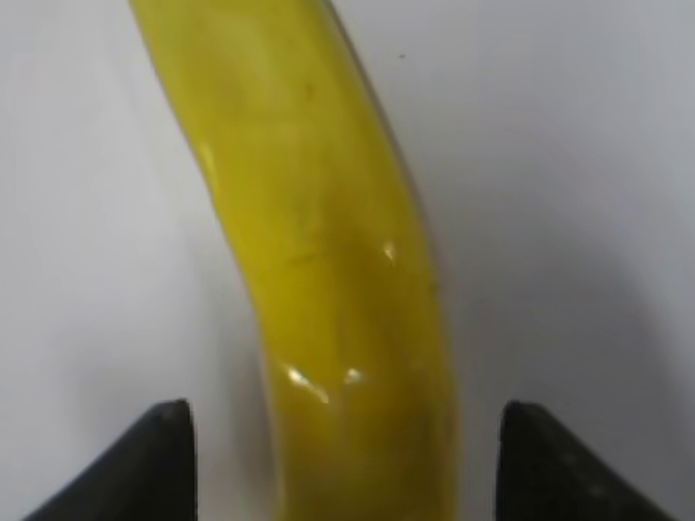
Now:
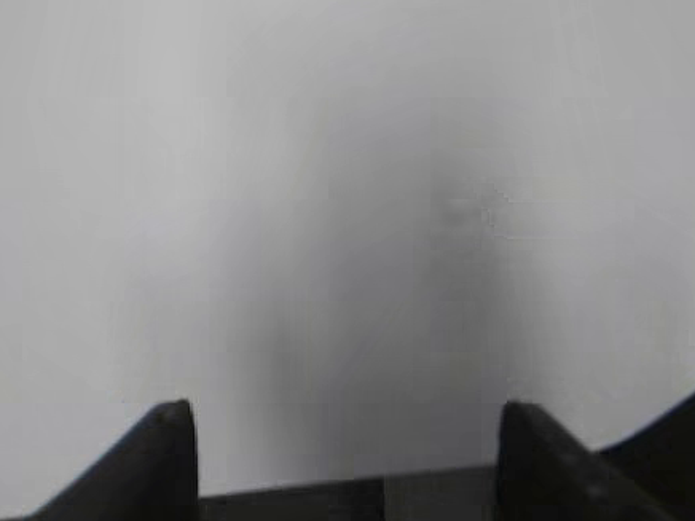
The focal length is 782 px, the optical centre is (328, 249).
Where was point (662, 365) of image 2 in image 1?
out of view
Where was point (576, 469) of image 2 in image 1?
on the gripper
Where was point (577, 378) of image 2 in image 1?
out of view
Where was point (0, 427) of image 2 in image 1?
out of view
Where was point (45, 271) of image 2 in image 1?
out of view
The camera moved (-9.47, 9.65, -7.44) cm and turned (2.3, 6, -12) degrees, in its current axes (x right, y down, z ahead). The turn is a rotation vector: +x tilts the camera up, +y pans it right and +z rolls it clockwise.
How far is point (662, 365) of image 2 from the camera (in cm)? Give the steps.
Match in image 1: out of view, so can't triangulate
Estimated depth ≈ 24.4 cm
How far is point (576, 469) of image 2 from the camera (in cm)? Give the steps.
Match in image 1: it moves with the camera, so can't triangulate
Estimated depth ≈ 9.5 cm
